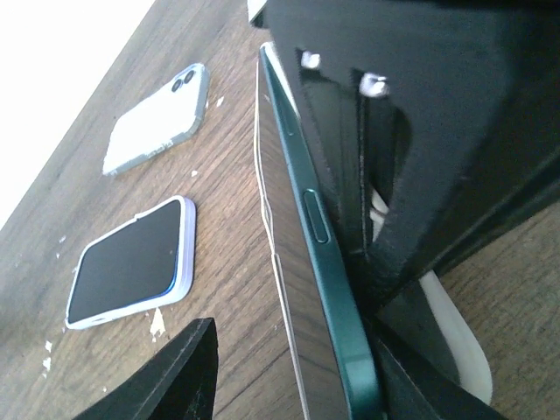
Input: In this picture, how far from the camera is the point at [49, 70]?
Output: 0.483 meters
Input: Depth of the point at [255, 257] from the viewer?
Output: 0.196 meters
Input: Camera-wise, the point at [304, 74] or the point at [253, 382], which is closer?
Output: the point at [304, 74]
